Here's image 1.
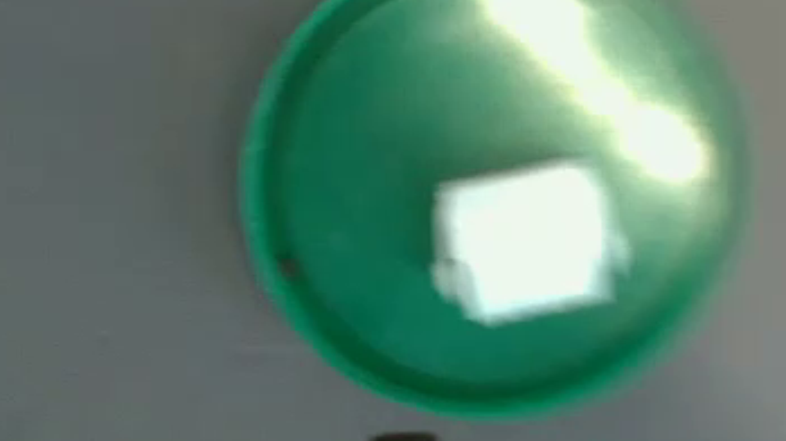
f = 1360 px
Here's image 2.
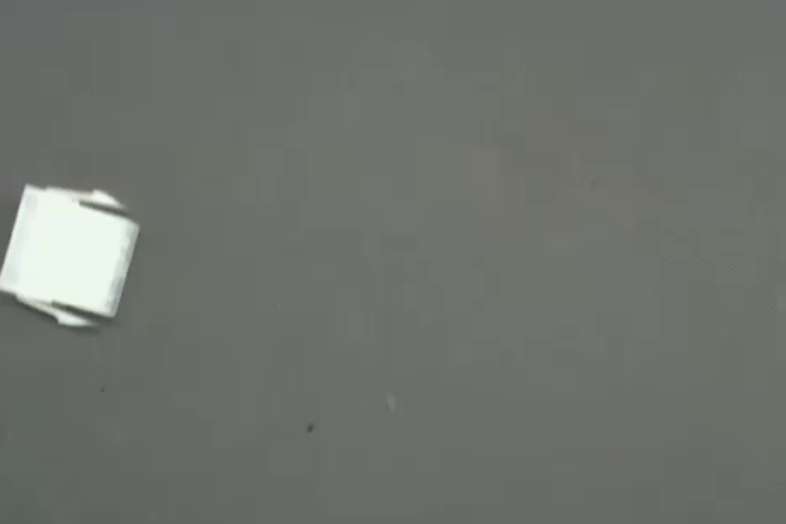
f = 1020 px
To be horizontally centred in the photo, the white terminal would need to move right.
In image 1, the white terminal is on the right.
